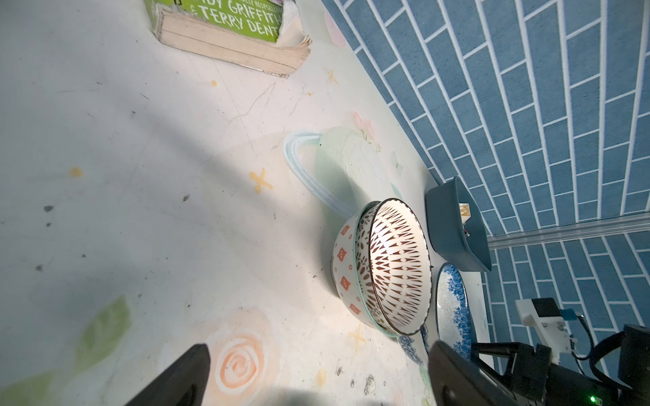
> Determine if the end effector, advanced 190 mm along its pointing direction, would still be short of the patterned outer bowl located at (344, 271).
no
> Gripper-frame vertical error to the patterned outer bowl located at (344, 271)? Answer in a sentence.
In the gripper's frame, the vertical correction needed to align with the patterned outer bowl located at (344, 271) is 35 mm down.
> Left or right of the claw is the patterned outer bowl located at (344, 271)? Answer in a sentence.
To bring the tool in line with the patterned outer bowl located at (344, 271), nudge it right.
